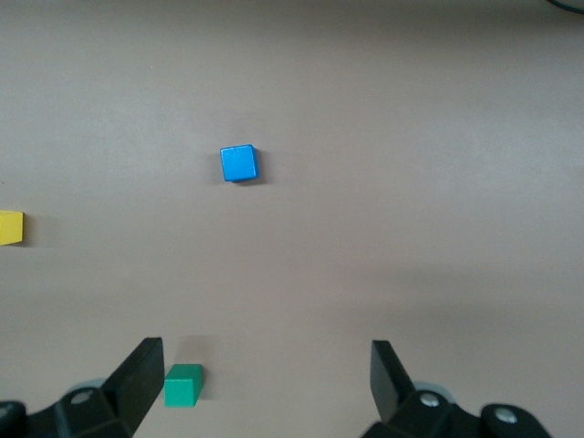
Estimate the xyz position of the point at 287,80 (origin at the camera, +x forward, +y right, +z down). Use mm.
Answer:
(566, -10, -225)

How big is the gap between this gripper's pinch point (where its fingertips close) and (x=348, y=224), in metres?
0.440

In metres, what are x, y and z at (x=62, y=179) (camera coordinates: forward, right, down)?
(0.581, -0.385, -0.068)

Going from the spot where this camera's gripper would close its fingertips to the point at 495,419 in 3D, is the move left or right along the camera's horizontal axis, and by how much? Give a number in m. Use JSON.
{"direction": "right", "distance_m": 0.065}

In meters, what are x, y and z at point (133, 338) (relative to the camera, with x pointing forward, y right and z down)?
(0.608, -0.278, 0.204)

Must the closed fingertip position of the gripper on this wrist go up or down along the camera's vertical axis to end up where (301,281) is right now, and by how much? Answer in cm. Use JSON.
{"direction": "down", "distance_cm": 4.4}

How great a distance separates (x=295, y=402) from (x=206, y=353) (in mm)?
179

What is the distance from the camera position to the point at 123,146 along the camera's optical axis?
576 millimetres

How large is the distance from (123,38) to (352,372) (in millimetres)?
674

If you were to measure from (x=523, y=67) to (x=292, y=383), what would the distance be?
65.3cm

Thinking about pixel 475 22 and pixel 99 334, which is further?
pixel 99 334

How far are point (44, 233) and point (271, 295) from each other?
397 mm

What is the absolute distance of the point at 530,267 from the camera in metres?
0.597

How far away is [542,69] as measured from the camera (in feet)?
1.855

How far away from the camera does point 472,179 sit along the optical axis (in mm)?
582

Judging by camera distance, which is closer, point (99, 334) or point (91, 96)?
point (91, 96)

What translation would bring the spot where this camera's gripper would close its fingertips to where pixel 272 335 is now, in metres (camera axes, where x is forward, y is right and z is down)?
(0.444, -0.027, 0.138)

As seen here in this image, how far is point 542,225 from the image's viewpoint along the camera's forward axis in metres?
0.590

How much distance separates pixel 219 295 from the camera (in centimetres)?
60.1

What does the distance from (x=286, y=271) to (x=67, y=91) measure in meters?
0.463

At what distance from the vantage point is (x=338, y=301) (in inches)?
23.70

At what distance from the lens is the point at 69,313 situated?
0.603 meters

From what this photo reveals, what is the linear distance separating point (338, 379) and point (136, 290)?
38.2cm

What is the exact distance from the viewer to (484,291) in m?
0.601
